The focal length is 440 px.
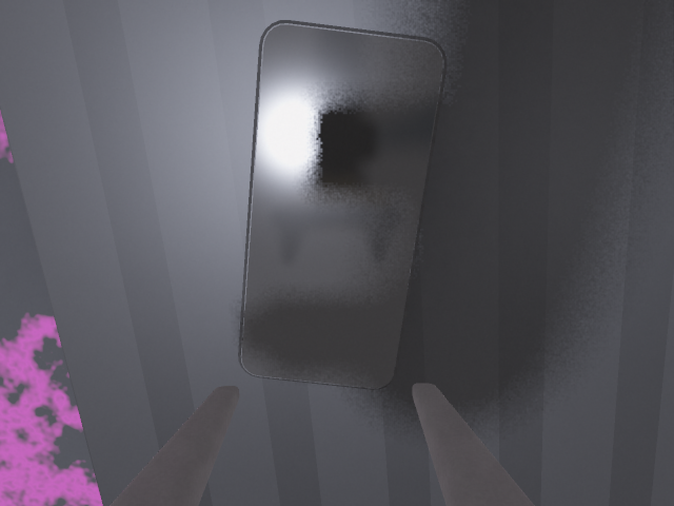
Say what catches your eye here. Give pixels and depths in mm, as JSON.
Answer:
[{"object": "phone", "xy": [336, 200], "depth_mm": 174}]

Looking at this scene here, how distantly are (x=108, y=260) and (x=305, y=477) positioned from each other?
0.137 m

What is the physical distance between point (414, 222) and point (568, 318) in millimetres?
84

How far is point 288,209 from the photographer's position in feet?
0.575

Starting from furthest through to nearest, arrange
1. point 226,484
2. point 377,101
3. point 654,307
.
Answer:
point 226,484 > point 654,307 > point 377,101

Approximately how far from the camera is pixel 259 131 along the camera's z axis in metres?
0.168

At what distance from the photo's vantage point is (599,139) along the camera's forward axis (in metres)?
0.176

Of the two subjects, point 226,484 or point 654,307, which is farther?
point 226,484

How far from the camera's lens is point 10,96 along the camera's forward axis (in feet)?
0.569

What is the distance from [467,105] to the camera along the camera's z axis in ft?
0.569

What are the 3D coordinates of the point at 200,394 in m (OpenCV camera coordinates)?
(-0.064, 0.066, 0.205)

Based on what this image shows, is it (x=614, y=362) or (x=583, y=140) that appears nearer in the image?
(x=583, y=140)

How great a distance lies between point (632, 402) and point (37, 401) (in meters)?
0.278

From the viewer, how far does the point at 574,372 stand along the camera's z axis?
0.201m

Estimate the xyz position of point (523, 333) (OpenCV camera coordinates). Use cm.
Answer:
(8.4, 3.6, 19.7)

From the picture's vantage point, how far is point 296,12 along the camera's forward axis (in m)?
0.166

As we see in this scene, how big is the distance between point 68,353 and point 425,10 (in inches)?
8.27

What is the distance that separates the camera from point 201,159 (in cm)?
17.9
